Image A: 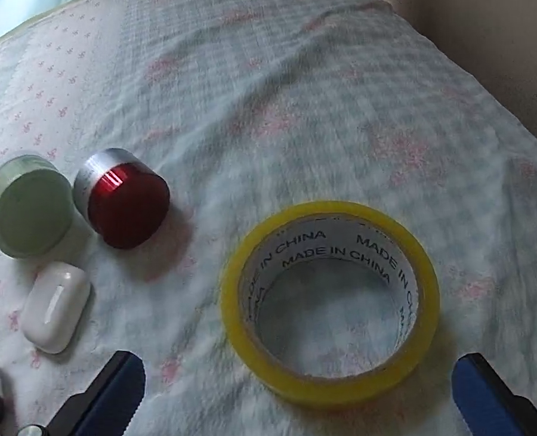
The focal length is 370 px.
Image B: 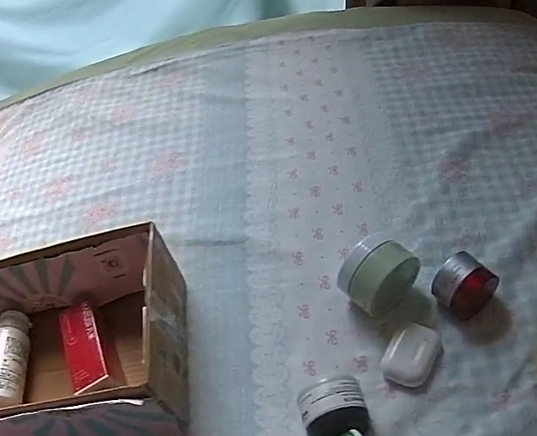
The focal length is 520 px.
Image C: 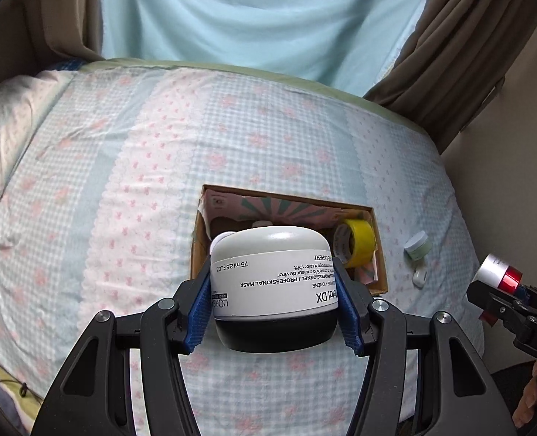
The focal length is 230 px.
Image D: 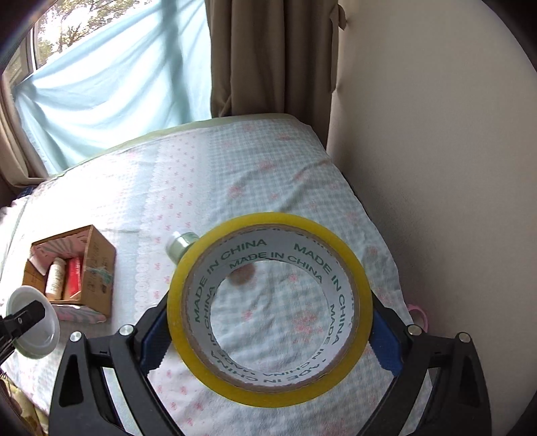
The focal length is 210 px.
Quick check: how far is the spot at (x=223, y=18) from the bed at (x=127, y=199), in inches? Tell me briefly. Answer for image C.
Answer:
About 30.6 inches.
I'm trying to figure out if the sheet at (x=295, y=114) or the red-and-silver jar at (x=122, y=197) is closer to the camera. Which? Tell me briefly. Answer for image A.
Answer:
Closer: the red-and-silver jar
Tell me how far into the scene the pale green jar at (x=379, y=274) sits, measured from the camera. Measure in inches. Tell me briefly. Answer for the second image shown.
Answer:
Close to 17.1 inches.
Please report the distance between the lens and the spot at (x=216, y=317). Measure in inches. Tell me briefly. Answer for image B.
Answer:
It's about 20.3 inches away.
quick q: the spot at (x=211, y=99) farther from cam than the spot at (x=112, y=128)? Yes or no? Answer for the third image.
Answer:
yes
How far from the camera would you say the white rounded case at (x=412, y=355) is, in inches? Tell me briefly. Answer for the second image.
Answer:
16.8 inches from the camera.
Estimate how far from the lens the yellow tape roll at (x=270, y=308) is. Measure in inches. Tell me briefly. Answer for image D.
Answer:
12.7 inches.
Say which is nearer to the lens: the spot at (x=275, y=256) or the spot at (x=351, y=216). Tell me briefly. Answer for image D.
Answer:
That's the spot at (x=275, y=256).
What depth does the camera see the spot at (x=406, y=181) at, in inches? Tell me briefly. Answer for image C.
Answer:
It's roughly 23.8 inches from the lens.
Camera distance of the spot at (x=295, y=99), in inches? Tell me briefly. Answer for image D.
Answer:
28.5 inches, roughly.
